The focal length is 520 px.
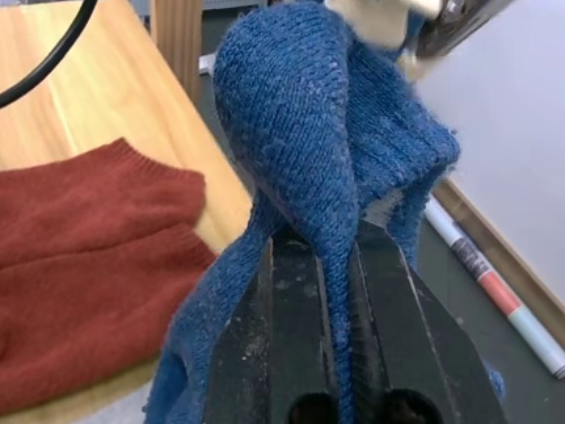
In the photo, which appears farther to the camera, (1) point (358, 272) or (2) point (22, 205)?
(2) point (22, 205)

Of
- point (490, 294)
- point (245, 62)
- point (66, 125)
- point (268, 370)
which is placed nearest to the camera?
point (268, 370)

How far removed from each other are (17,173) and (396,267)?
1.005ft

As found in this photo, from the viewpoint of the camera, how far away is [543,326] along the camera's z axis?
1033mm

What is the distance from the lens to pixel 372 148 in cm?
10.2

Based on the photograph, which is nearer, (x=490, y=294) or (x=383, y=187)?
(x=383, y=187)

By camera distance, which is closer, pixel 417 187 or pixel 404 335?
pixel 404 335

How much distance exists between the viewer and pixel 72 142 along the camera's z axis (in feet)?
1.166

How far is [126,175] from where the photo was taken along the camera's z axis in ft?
1.092

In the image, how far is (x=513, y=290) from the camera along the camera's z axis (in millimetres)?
1078

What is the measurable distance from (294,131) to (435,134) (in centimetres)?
3.7

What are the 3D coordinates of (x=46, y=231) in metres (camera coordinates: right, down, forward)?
(-0.136, 0.011, 0.295)

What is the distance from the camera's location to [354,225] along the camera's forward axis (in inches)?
3.32

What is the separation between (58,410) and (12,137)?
19.9 centimetres

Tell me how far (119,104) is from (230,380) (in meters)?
0.362

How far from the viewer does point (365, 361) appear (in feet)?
0.220

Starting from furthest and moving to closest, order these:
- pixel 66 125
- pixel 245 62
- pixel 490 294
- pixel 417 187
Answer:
pixel 490 294 → pixel 66 125 → pixel 417 187 → pixel 245 62

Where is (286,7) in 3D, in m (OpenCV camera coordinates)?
(0.001, -0.038, 0.093)

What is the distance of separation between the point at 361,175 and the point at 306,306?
1.50 inches

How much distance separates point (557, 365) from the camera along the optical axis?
97.9cm

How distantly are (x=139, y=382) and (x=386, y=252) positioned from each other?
207 millimetres

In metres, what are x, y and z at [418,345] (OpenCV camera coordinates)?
(0.017, 0.017, 0.065)

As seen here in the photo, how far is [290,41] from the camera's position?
88 mm
